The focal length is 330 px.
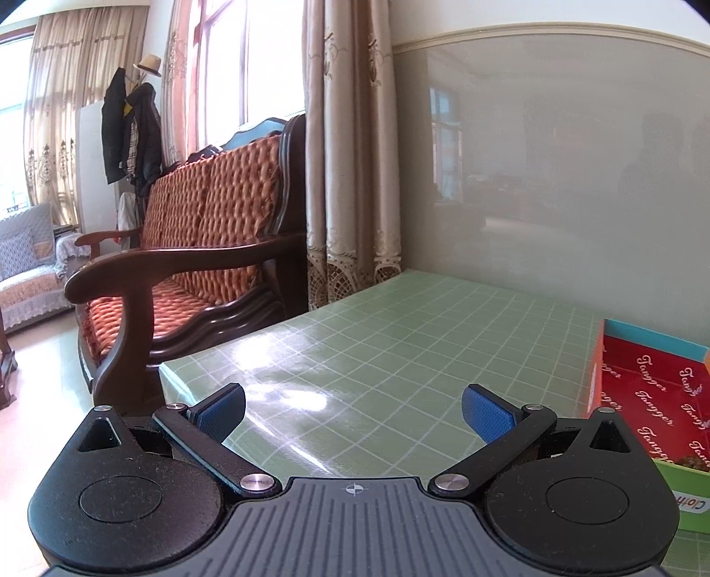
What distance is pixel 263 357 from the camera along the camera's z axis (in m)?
0.365

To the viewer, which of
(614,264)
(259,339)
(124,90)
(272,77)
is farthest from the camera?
(124,90)

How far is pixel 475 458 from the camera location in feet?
0.226

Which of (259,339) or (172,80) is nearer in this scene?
(259,339)

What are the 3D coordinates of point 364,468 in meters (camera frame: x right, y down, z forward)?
(0.007, 0.115, 0.216)

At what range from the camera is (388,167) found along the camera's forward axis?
2.144 ft

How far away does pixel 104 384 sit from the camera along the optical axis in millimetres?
509

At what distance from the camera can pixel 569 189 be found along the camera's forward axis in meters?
0.479

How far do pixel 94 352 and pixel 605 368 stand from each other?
35.77 inches

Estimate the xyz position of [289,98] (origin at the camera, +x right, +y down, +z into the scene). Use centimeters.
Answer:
(-23.0, -74.9, 100.6)

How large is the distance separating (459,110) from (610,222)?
37.2 centimetres

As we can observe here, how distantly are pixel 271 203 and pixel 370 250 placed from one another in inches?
11.45

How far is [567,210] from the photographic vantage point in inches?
19.37

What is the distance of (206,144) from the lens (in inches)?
61.31

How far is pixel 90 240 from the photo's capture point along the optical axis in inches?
59.77

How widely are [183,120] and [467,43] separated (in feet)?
5.344

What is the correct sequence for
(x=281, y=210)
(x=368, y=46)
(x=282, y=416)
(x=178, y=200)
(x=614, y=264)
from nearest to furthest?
(x=282, y=416) < (x=614, y=264) < (x=368, y=46) < (x=281, y=210) < (x=178, y=200)

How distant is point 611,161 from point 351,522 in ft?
2.111

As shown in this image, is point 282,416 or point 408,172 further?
point 408,172

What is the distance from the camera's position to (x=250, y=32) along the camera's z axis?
105.5 cm

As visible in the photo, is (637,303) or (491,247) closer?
(637,303)

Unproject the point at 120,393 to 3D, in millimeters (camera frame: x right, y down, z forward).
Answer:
(-471, 175, 529)

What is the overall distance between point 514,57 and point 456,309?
1.699 feet
